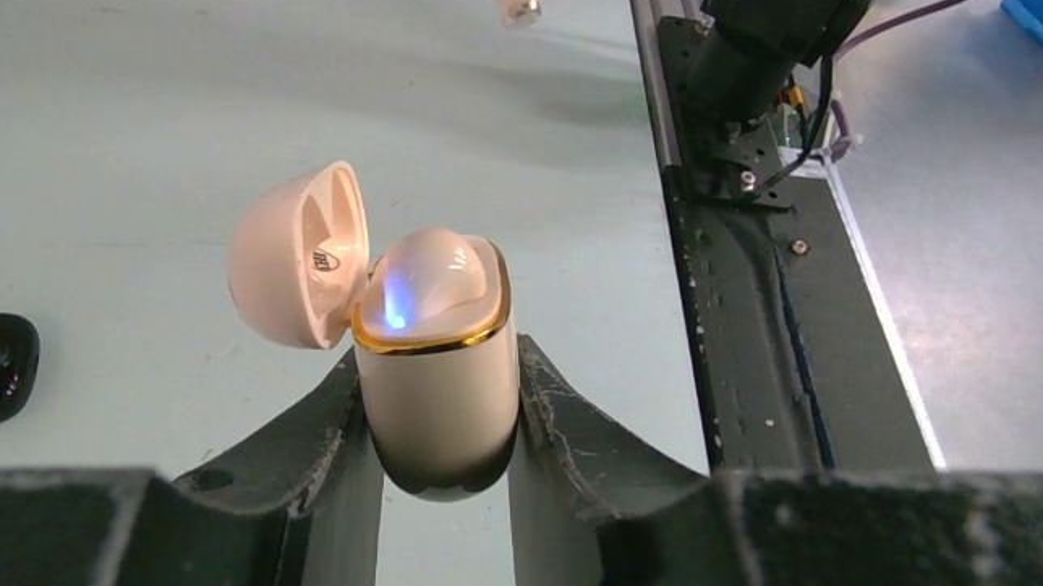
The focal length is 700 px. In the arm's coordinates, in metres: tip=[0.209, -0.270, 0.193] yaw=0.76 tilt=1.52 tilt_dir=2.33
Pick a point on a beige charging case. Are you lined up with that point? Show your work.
Beige charging case: at (434, 358)
Going straight down, the gripper lands at: (398, 569)
Error right in the picture: about -0.008 m (measured in the arm's xy plane; from this camera angle, the point appears right of the landing spot)
Error up in the picture: about -0.031 m (measured in the arm's xy plane; from this camera angle, the point appears above the landing spot)
Picture right, in the arm's axes = (cos(yaw), sin(yaw)) = (cos(0.76), sin(0.76)) = (0.725, 0.689)
Picture up, in the arm's axes = (-sin(yaw), cos(yaw)) = (-0.689, 0.725)
Move = error right * picture right + error up * picture up = -0.008 * (0.725, 0.689) + (-0.031) * (-0.689, 0.725) = (0.016, -0.028) m
Goal = tip + move = (0.209, -0.270) + (0.016, -0.028) = (0.225, -0.298) m
Length of the move = sqrt(0.016^2 + (-0.028)^2) = 0.032 m
Lined up (within 0.02 m)? 0.032 >= 0.02, so no
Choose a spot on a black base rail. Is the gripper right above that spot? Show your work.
Black base rail: at (755, 342)
Going straight down, the gripper lands at: (398, 569)
Error right in the picture: about 0.197 m
Error up in the picture: about 0.127 m
Picture right, in the arm's axes = (cos(yaw), sin(yaw)) = (cos(0.76), sin(0.76)) = (0.725, 0.689)
Picture up, in the arm's axes = (-sin(yaw), cos(yaw)) = (-0.689, 0.725)
Move = error right * picture right + error up * picture up = 0.197 * (0.725, 0.689) + 0.127 * (-0.689, 0.725) = (0.055, 0.228) m
Goal = tip + move = (0.209, -0.270) + (0.055, 0.228) = (0.264, -0.042) m
Length of the move = sqrt(0.055^2 + 0.228^2) = 0.235 m
Lined up (within 0.02 m)? 0.235 >= 0.02, so no
